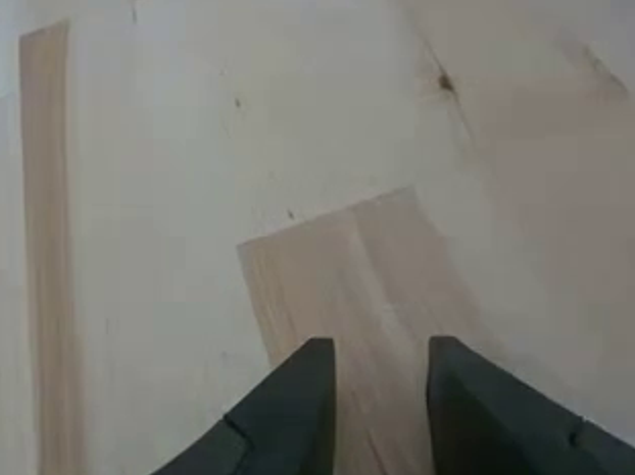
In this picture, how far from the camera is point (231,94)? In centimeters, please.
roughly 16.0 cm
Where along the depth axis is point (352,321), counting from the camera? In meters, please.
roughly 0.120 m
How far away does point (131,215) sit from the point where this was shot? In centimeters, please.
roughly 14.3 cm
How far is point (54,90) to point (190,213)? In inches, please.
roughly 2.5 in
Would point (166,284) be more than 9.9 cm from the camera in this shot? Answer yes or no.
yes
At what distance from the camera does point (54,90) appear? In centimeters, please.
roughly 17.3 cm
